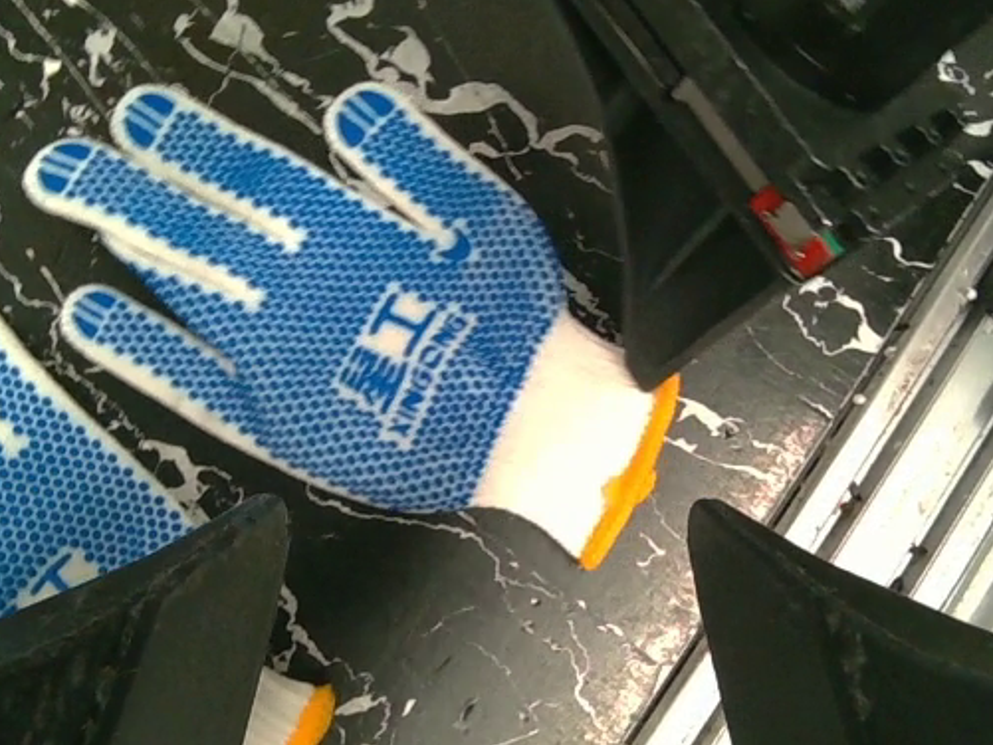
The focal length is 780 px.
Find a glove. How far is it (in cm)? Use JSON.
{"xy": [397, 353], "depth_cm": 25.5}
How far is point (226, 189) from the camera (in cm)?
25.5
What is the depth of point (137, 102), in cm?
25.5
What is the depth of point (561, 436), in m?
0.256
